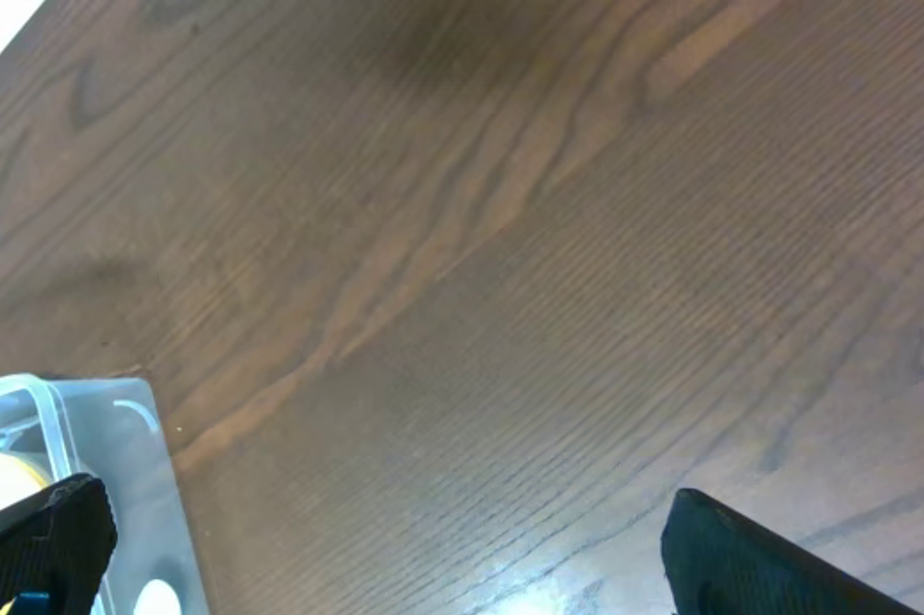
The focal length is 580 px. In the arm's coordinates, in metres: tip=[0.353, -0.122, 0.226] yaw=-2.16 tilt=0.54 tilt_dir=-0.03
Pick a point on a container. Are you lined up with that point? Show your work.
Container: pixel (74, 425)
Where the gripper would land: (510, 392)
Gap right in the picture ~ -0.219 m
Gap up in the picture ~ -0.019 m
Picture right, in the arm's axes = (cos(yaw), sin(yaw)) = (cos(-2.16), sin(-2.16)) = (-0.556, -0.831)
Picture up, in the arm's axes = (-sin(yaw), cos(yaw)) = (0.831, -0.556)
Move = gap right * picture right + gap up * picture up = -0.219 * (-0.556, -0.831) + (-0.019) * (0.831, -0.556) = (0.106, 0.193) m
Target = tip + move = (0.353, -0.122) + (0.106, 0.193) = (0.459, 0.071) m
Distance to move = sqrt(0.106**2 + 0.193**2) = 0.220 m
Lined up (within 0.02 m)? 0.220 >= 0.02, so no
